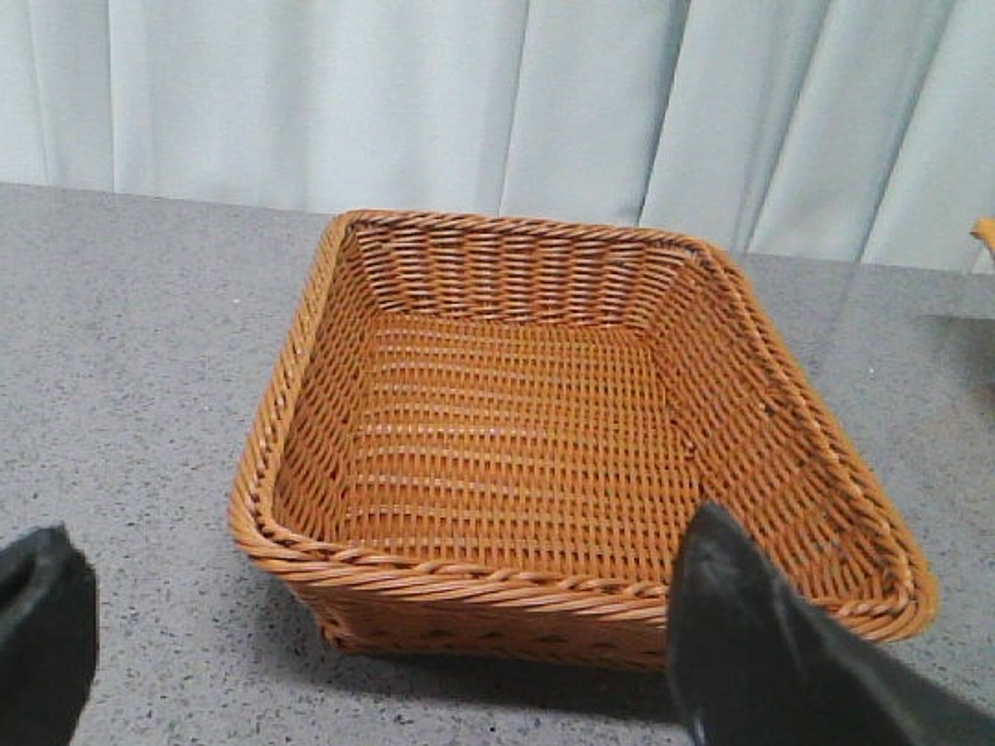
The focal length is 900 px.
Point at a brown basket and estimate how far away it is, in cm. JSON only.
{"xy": [505, 409], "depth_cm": 48.3}
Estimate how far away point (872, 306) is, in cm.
67.3
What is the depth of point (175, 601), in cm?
35.7
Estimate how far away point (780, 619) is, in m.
0.085
